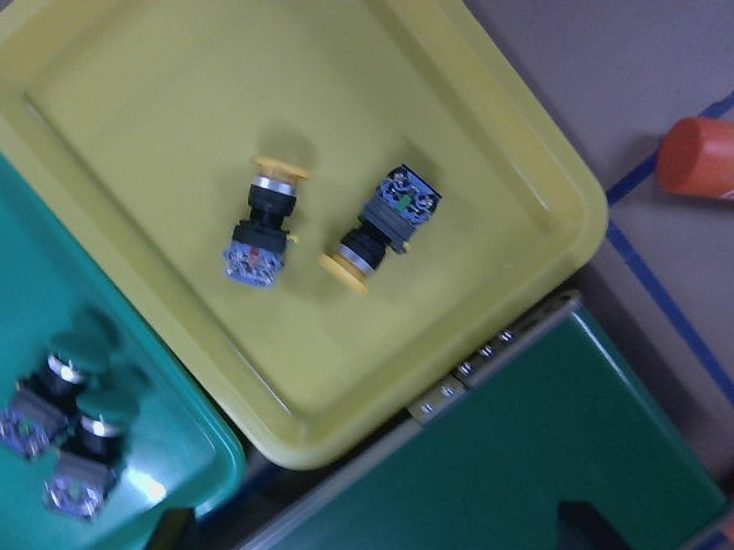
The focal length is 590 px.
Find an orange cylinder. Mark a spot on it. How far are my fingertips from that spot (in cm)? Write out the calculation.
Where the fingertips would meet: pixel (373, 519), depth ≈ 16.0 cm
Orange cylinder: pixel (696, 155), depth ≈ 34.5 cm
Forward = object depth − fingertip depth = 34.5 − 16.0 = 18.5 cm
Right of the fingertips ≈ 20.3 cm
Down from the fingertips ≈ -14.7 cm
Straight-line distance = √(forward² + right² + down²) = √(18.5² + 20.3² + (-14.7)²) = 31.2 cm
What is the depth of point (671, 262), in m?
0.390
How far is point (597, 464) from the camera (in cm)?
32.8
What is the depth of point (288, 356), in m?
0.388
